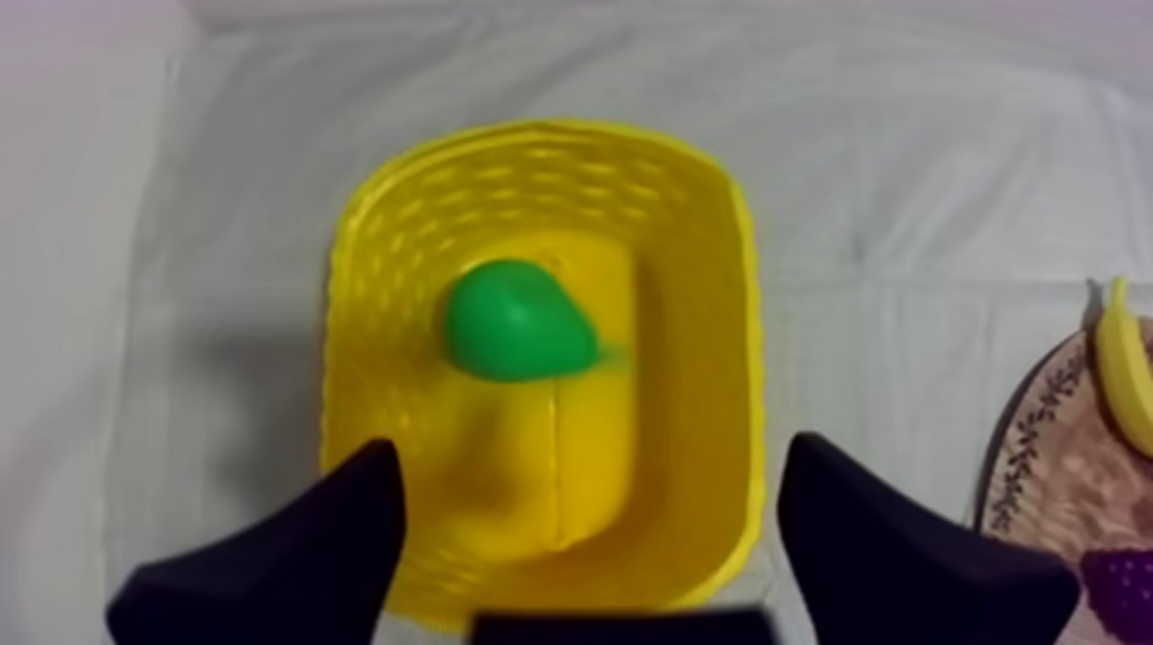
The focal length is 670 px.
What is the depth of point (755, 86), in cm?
43.3
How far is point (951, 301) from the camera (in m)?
0.393
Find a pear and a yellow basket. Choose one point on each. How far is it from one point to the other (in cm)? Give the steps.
Pear: at (513, 321), depth ≈ 32.4 cm
Yellow basket: at (742, 343), depth ≈ 28.6 cm
Difference in the image plane ≈ 10.4 cm
Depth difference = 32.4 - 28.6 = 3.8 cm
Distance = √(difference in the image plane² + depth difference²) = √(10.4² + 3.8²) = 11.1 cm
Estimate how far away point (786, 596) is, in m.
0.355
